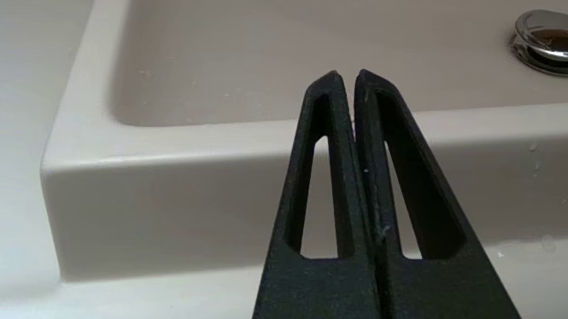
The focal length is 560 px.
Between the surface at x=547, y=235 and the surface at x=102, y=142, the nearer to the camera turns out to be the surface at x=102, y=142.
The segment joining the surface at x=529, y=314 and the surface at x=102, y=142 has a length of 154 millimeters.
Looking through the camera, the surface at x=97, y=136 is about 172 millimeters away.
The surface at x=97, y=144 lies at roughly 170 millimeters from the camera.
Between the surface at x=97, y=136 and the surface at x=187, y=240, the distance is 46 millimeters.
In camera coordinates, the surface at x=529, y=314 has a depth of 193 millimeters.
